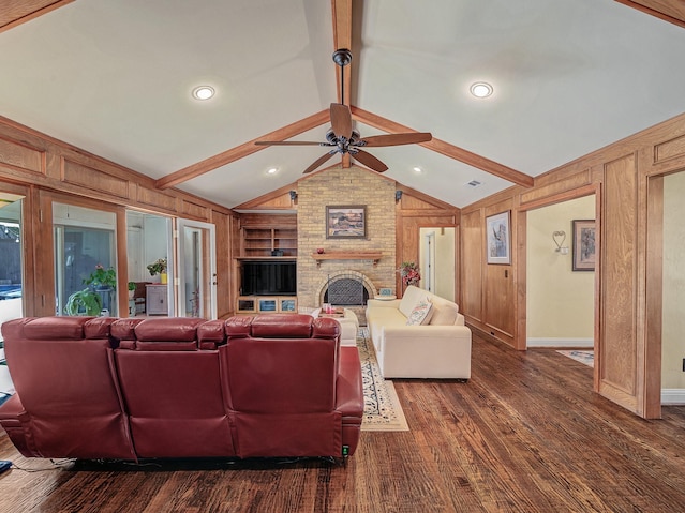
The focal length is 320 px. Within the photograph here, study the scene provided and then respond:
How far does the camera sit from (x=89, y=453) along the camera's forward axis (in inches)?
76.7

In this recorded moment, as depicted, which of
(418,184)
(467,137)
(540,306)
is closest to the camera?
(467,137)

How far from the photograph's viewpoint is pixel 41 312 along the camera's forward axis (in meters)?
2.66

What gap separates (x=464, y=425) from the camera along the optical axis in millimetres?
2528

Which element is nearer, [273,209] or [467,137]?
[467,137]

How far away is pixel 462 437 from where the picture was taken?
93.1 inches

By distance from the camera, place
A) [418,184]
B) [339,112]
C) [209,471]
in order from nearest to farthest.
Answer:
[209,471] → [339,112] → [418,184]

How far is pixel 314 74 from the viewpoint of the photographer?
3.19 meters

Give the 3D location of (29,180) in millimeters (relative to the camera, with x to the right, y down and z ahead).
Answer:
(-2471, -602, 2561)

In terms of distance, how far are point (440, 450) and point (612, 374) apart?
195 centimetres

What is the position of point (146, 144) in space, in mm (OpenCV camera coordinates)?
(-2029, -1166, 3355)

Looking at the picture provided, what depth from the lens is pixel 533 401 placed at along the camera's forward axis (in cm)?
296

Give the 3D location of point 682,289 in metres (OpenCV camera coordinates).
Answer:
(3.00, 0.29, 2.86)

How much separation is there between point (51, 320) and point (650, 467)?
3.63 m

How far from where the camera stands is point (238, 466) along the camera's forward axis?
2.07 m

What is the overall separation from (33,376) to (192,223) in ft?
11.9

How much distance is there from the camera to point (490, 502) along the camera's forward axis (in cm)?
175

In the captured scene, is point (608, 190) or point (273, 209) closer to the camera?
point (608, 190)

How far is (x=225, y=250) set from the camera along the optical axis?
6.66 metres

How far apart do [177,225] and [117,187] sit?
4.19ft

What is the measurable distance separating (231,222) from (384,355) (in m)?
4.80

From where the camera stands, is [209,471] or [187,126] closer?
[209,471]

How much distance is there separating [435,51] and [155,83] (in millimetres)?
2228
